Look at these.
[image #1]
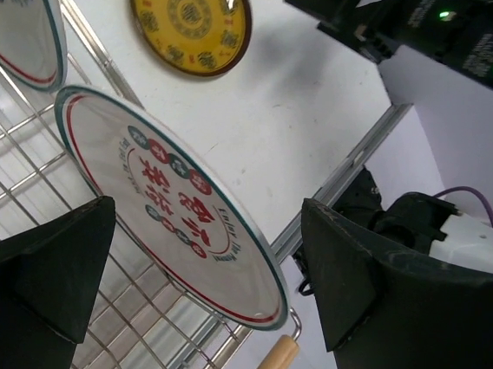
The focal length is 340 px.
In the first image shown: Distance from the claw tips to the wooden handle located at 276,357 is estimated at 5.4 inches.
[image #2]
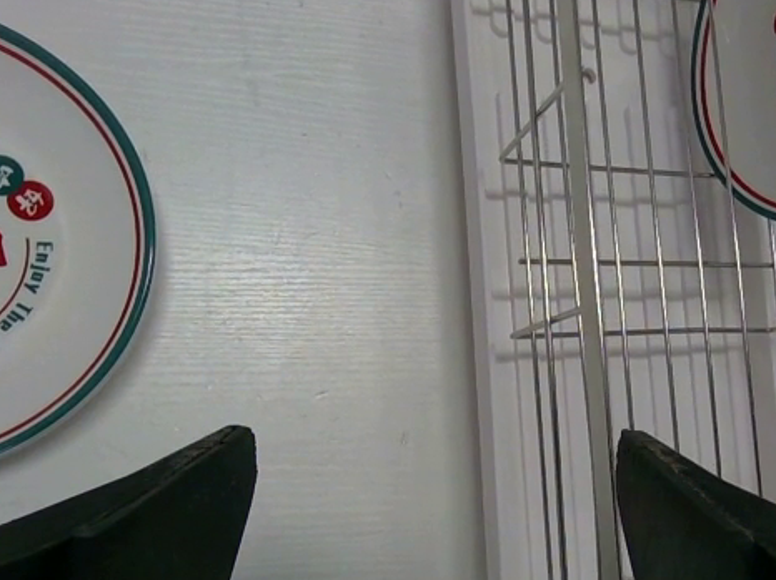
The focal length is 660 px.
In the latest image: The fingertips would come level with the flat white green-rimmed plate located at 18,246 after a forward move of 5.6 inches.
